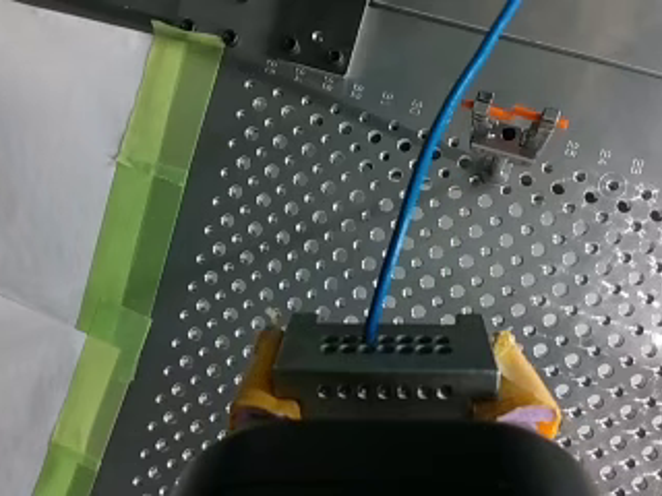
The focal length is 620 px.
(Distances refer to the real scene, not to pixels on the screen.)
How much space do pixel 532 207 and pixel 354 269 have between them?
0.391 ft

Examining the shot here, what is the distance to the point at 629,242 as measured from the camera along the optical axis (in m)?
0.37

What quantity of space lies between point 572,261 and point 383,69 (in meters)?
0.17

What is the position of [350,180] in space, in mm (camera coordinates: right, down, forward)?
(13, -44, 406)

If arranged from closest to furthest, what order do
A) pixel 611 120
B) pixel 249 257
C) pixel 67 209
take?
pixel 611 120
pixel 249 257
pixel 67 209

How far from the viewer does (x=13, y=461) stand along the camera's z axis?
459 millimetres

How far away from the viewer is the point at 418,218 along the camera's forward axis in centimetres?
39.6

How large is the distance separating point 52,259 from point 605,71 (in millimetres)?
385

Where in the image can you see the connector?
(385,358)

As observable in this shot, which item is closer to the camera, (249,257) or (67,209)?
(249,257)

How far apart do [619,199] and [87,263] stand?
0.35m

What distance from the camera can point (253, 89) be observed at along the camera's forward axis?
419 mm

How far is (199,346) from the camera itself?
42.7 centimetres

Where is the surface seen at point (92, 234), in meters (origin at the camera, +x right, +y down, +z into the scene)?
(-0.163, -0.009, 0.443)

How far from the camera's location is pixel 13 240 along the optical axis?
0.46 metres

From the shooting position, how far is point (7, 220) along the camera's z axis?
1.506 ft

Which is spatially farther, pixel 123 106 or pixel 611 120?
pixel 123 106

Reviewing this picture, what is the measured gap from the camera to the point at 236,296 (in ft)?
1.38
